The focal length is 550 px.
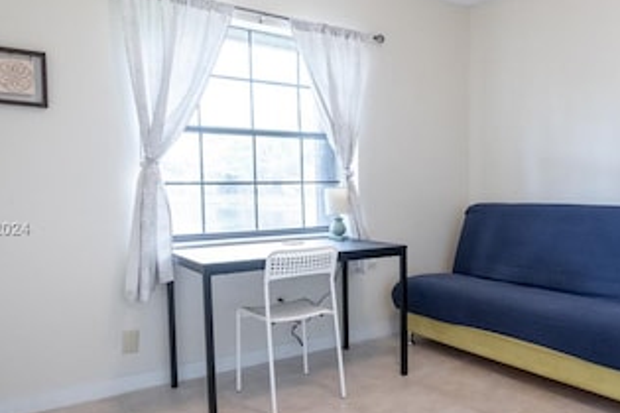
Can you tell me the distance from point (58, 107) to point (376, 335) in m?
2.32

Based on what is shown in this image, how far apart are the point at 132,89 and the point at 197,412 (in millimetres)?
1637

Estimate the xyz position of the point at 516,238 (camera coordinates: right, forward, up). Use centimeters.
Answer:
(136, 339, -21)

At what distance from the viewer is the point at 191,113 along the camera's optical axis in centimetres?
311

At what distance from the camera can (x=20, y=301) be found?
286cm

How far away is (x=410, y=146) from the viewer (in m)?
3.92

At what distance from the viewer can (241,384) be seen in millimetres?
3031

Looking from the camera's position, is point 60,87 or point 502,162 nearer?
point 60,87

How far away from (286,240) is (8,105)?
5.03 ft

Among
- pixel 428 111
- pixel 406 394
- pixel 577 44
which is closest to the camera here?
pixel 406 394

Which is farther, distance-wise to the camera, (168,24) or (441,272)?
(441,272)

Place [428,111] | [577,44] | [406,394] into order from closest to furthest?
1. [406,394]
2. [577,44]
3. [428,111]

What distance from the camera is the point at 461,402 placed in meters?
2.63

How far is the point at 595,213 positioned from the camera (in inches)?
118

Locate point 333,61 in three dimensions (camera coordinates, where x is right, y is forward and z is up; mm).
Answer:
(184, 3537, 906)

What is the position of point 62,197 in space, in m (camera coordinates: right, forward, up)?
(-1.15, 2.92, 0.03)

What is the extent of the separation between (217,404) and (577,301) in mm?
1900

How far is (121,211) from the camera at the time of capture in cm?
304

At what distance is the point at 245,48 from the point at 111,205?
3.96ft

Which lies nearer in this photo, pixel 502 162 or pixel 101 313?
pixel 101 313

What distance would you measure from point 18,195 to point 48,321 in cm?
62

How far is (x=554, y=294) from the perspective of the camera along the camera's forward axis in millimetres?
2917

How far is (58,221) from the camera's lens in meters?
2.92
